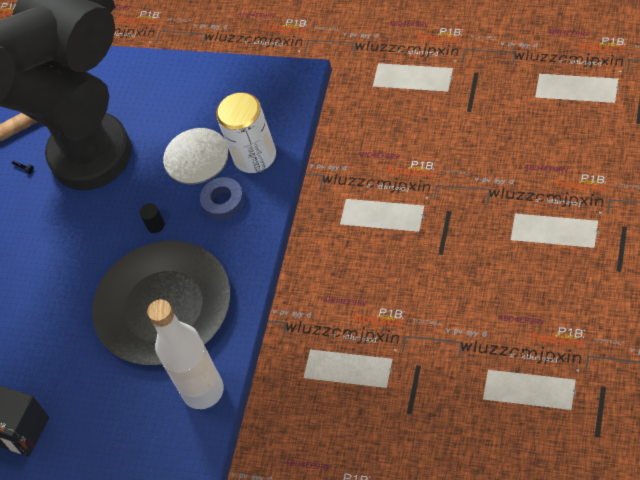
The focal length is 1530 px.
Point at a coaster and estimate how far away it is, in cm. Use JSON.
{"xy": [196, 156], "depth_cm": 232.7}
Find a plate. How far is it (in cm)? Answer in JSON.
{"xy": [150, 281], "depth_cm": 222.4}
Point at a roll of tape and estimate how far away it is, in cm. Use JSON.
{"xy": [219, 189], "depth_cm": 227.8}
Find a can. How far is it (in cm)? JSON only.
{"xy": [246, 132], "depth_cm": 220.6}
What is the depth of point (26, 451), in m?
2.10
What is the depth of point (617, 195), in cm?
316.2
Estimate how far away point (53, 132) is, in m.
2.26
